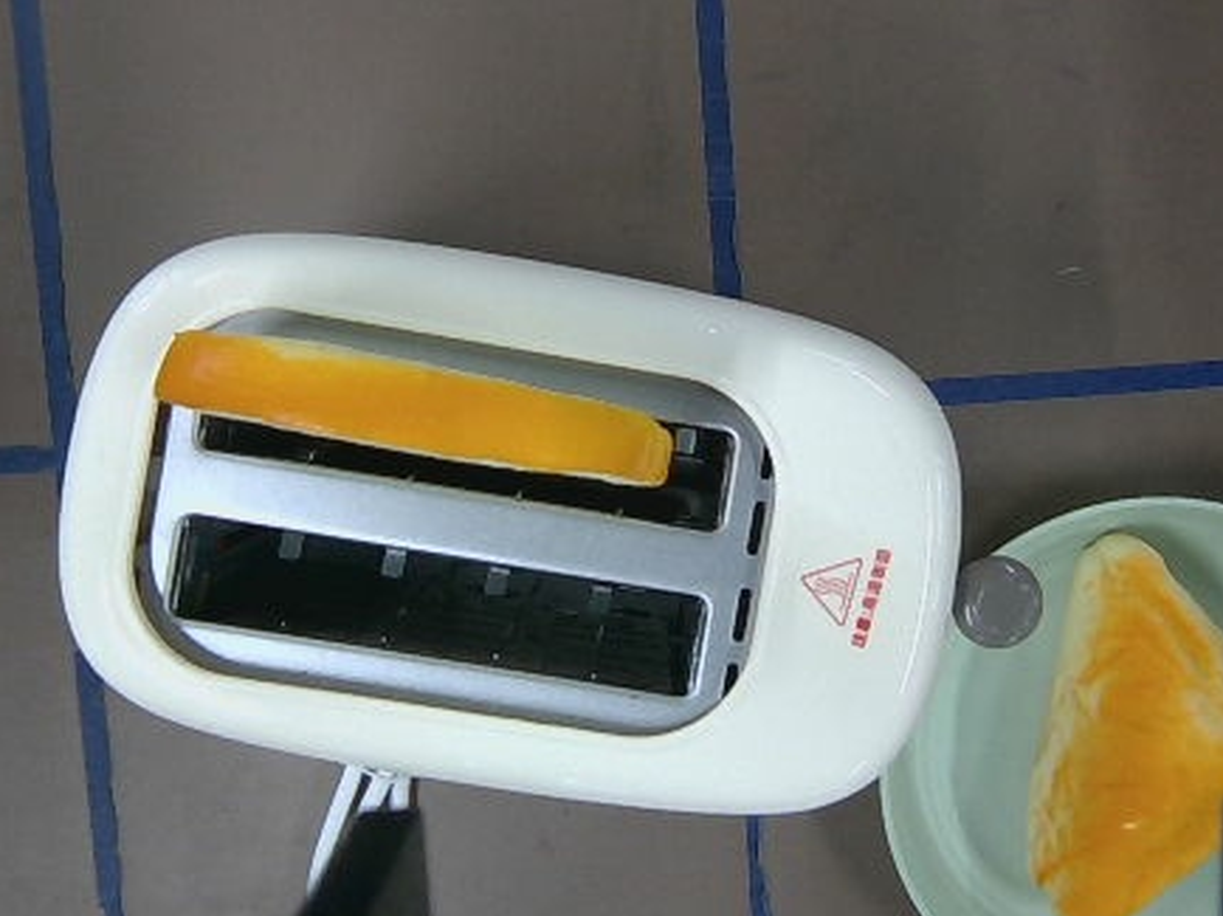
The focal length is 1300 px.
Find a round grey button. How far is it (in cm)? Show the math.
Pixel: (996, 601)
Endpoints: (997, 556), (997, 646)
Span in pixels = 646 − 556 = 90 px
True span ≈ 2.4 cm
Depth = focal length × true span / span in pixels = 1300 × 2.4 / 90 = 34.7 cm
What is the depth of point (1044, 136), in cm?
48.3
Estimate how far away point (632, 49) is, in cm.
47.4
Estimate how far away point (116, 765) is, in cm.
48.6
